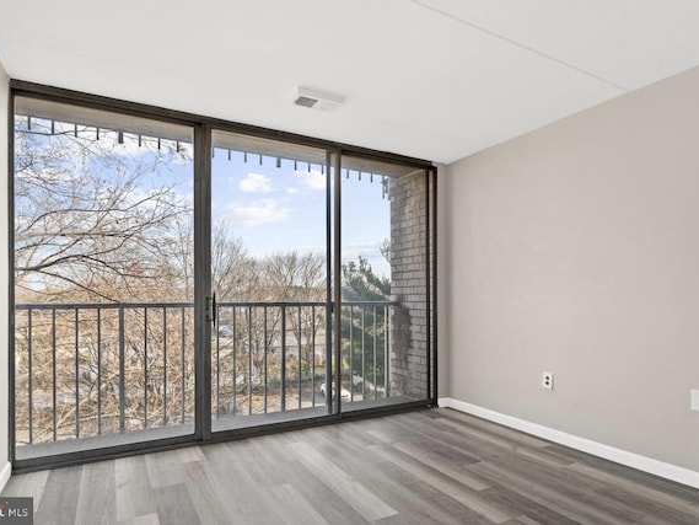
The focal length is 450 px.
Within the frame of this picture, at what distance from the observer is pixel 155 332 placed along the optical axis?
3363 millimetres

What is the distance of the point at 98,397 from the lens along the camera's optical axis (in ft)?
10.1

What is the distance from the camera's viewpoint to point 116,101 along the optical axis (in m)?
2.88

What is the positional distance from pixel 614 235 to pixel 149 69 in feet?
9.66

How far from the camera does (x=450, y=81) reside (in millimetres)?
2665

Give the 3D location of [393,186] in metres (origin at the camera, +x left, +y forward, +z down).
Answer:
(-0.41, 4.19, -0.70)

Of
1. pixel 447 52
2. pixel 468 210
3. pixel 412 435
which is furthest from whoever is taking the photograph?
pixel 468 210

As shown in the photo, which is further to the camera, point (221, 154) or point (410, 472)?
point (221, 154)

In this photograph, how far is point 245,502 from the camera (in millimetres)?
2276

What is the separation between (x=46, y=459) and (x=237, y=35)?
104 inches

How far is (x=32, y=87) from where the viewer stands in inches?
105

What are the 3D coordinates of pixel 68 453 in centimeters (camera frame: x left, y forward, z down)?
(172, 274, 116)

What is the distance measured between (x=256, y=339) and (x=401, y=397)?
143 cm

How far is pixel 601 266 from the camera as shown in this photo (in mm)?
2959

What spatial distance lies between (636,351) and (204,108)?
3.13 metres

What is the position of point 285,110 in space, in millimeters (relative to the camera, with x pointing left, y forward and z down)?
(434, 3067, -1032)

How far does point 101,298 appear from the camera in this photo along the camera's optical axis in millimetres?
3071

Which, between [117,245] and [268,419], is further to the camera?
[268,419]

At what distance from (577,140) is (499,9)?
147cm

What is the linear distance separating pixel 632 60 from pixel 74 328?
3.74 metres

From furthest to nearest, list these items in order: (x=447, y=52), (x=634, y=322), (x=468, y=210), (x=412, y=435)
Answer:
(x=468, y=210) → (x=412, y=435) → (x=634, y=322) → (x=447, y=52)

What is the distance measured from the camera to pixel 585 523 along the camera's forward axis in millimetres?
2086

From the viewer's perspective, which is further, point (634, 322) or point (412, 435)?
point (412, 435)
